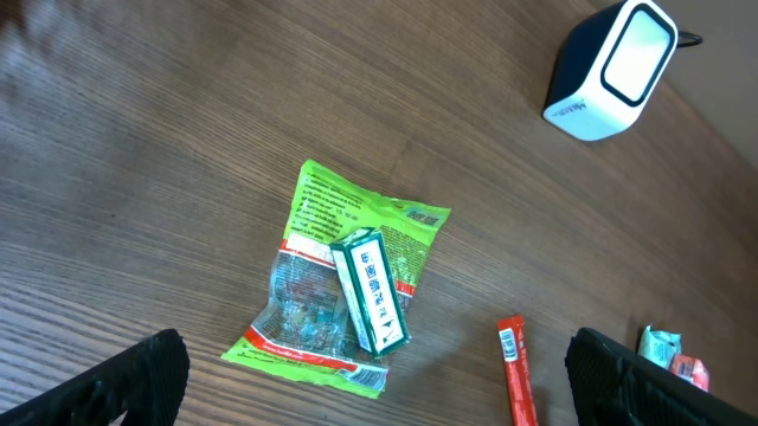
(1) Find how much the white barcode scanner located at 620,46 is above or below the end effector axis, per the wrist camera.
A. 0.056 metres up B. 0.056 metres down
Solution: A
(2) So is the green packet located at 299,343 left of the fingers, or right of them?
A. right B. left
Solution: B
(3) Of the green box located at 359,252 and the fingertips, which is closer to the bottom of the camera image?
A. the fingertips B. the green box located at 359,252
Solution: A
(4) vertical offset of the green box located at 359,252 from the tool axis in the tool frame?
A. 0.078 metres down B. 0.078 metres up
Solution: A
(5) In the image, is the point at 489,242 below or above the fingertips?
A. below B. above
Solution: B
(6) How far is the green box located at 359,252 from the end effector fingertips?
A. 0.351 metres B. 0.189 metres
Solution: B
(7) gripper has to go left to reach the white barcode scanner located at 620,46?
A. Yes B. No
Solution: B
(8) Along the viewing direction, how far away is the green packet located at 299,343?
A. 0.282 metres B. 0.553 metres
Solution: A
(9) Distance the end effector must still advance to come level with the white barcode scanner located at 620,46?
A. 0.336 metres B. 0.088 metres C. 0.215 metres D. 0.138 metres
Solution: A
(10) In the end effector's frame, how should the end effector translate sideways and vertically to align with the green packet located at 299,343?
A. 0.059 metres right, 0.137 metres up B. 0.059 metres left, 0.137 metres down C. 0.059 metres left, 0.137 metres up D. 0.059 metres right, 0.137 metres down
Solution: B
